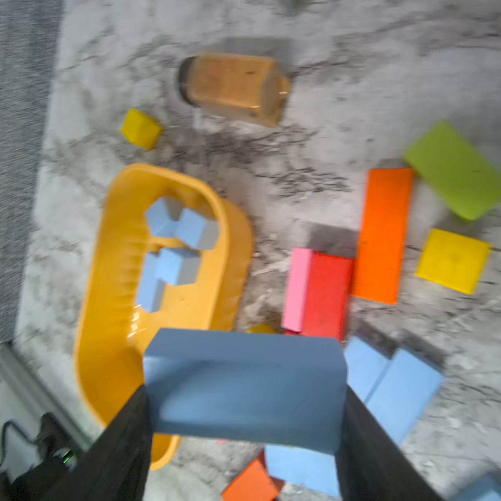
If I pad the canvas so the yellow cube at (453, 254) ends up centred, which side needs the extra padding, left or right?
Right
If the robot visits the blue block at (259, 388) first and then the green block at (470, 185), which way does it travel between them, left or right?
Right
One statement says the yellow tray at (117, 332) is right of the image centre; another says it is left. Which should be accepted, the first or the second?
The second
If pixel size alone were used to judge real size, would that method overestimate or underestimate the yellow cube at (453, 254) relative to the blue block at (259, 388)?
Underestimate
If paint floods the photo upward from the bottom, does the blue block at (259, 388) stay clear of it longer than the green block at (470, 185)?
No
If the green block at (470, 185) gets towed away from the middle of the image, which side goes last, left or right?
Left
